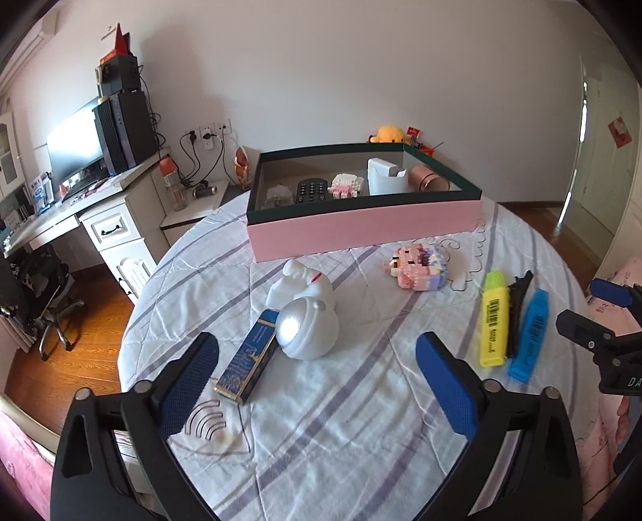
[request] The spot at pixel (178, 137) farther than the white round toy near (306, 329) by? Give it in inches. Answer in JSON.
[reply] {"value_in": 35.9}
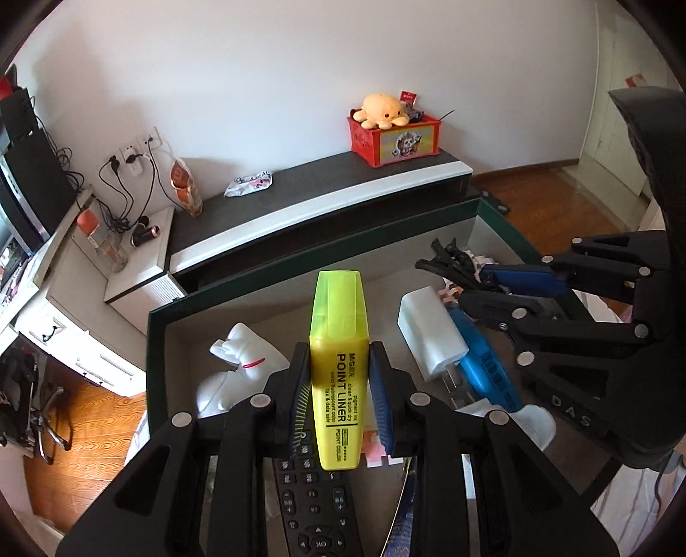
[request] The low black-and-white cabinet near (322, 193) farther than the dark green box near (154, 343) by? Give it in inches. Answer in JSON.
[reply] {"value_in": 27.9}
